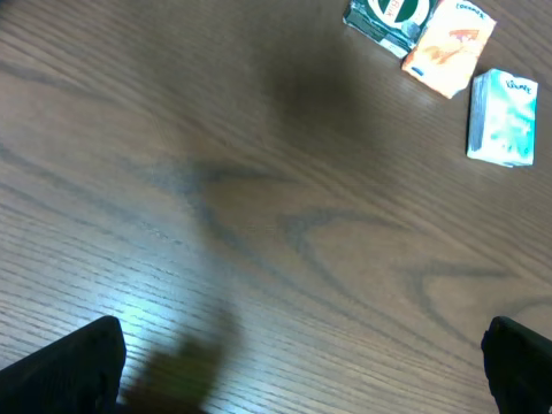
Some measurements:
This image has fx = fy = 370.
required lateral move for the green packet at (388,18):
right
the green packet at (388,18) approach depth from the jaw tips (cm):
25.4
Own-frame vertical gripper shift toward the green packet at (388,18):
up
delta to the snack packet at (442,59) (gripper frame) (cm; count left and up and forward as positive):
-11.5, 4.8, 25.3
